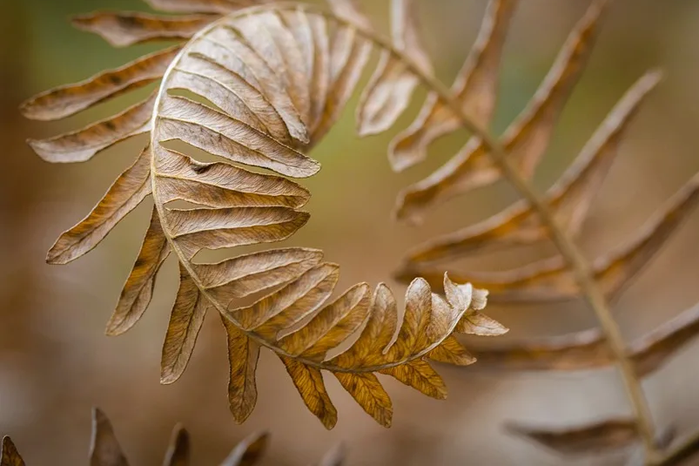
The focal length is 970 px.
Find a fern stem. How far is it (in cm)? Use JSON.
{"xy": [554, 236], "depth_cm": 13.8}
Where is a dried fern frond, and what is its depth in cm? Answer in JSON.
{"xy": [252, 175], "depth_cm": 9.7}
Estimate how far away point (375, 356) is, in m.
0.095
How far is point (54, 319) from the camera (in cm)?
17.6
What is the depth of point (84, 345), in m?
0.178
